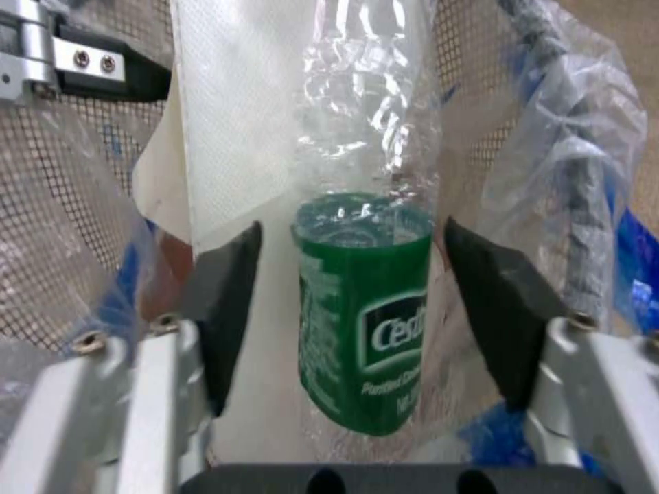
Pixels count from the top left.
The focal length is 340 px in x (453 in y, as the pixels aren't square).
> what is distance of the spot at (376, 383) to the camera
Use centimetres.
12.4 centimetres
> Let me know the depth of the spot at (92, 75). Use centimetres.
18.1 centimetres
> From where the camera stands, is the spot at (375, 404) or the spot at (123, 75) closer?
the spot at (375, 404)
